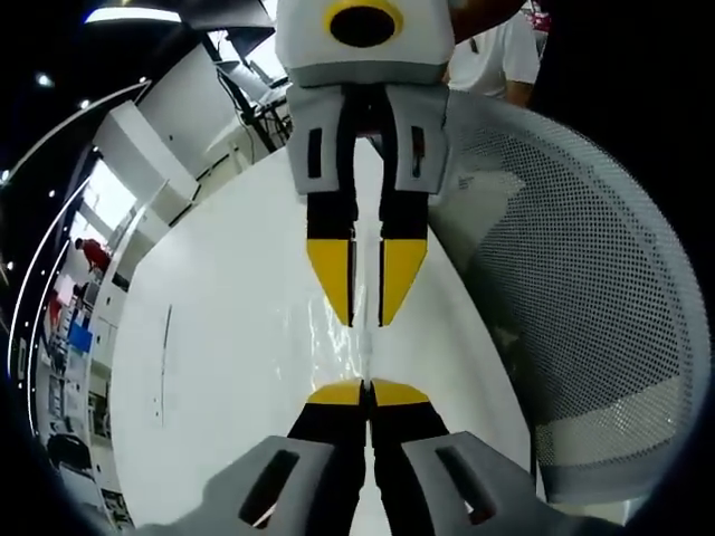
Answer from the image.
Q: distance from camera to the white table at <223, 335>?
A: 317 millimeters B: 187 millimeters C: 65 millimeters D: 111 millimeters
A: A
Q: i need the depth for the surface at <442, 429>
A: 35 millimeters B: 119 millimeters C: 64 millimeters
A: C
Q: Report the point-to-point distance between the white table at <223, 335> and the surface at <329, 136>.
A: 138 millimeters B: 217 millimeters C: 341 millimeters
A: C
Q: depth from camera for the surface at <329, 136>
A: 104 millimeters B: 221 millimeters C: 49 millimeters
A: A
